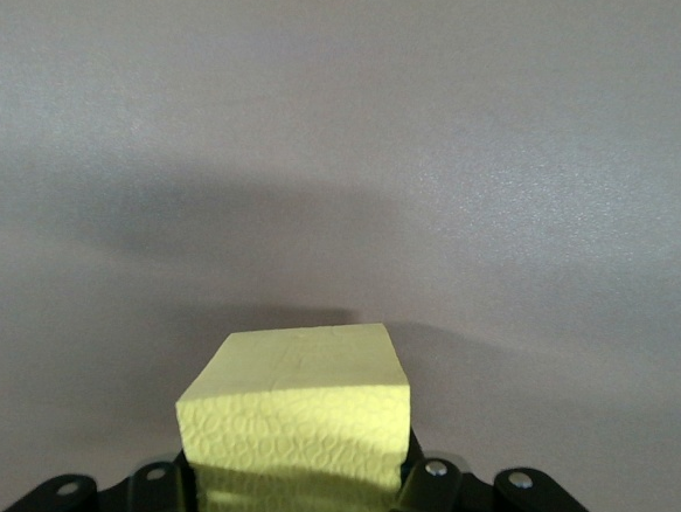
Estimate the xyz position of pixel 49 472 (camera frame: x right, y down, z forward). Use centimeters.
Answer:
(-14.2, 10.6, 21.7)

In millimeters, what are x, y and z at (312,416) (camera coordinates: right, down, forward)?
(-7, 42, 116)

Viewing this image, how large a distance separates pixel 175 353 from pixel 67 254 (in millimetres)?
67

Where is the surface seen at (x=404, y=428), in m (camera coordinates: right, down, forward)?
(0.017, 0.045, 0.118)

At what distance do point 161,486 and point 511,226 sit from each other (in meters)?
0.16

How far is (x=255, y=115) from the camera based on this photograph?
0.19 meters

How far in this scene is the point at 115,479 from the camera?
0.707 ft

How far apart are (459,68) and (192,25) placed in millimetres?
114

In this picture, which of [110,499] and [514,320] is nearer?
[110,499]

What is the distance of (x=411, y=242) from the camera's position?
19.6 cm

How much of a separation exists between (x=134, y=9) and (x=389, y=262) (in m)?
0.15

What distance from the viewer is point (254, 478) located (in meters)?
0.12

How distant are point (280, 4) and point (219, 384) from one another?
0.15 metres

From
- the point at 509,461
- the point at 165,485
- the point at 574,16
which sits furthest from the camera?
the point at 509,461

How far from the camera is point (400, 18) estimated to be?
7.33 inches

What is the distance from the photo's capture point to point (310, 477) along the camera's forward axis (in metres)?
0.12

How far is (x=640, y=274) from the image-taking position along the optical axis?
7.56 inches

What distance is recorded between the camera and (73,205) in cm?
20.2

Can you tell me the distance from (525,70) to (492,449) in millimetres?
165

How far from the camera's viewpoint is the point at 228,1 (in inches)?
7.44

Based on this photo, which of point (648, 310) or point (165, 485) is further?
point (648, 310)

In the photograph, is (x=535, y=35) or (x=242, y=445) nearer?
(x=242, y=445)

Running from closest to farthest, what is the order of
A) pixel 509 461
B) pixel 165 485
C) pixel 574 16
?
pixel 165 485, pixel 574 16, pixel 509 461
